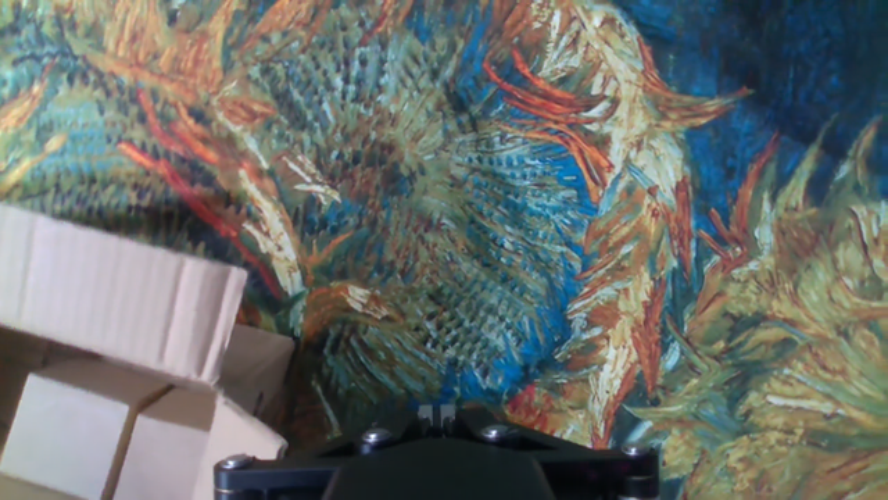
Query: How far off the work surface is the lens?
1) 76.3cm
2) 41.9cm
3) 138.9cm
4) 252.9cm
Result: 2
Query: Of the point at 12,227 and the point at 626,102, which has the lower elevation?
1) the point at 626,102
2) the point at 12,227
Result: 1
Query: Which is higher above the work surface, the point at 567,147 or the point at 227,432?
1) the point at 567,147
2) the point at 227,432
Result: 2
